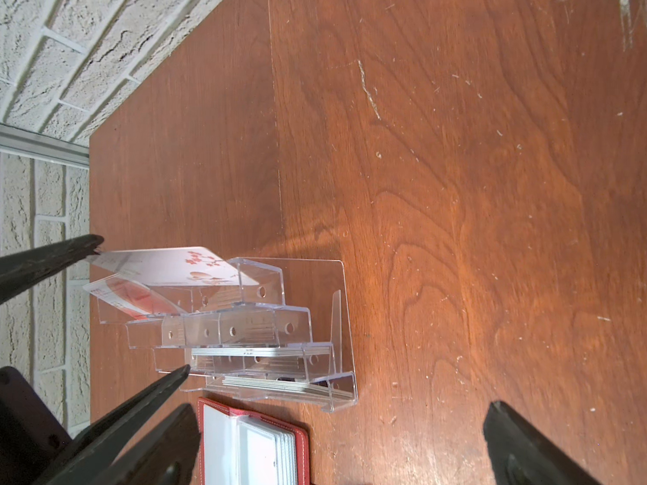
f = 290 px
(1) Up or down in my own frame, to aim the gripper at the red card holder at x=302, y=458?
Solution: down
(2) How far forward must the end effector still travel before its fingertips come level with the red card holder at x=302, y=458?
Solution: about 82 millimeters
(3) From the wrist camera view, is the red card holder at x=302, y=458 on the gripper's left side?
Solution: yep
